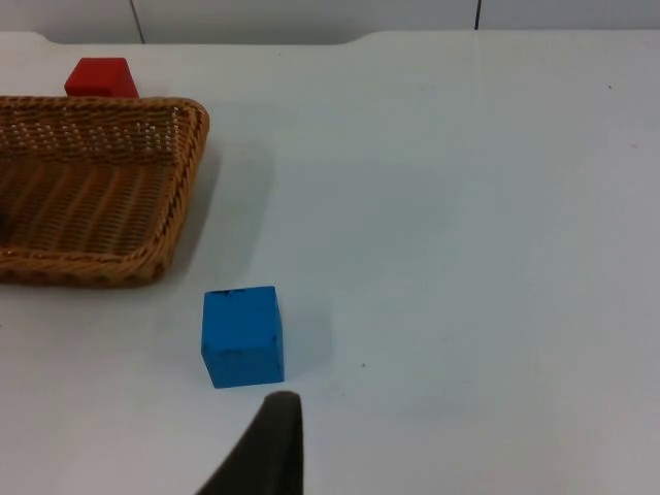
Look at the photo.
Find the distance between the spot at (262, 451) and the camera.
Around 3.5 in.
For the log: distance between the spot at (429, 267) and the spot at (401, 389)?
Around 4.4 in.
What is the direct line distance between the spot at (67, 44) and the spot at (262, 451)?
Around 31.3 in.
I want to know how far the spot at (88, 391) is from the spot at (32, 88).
Around 16.4 in.
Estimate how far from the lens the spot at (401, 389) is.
Around 16.7 in.
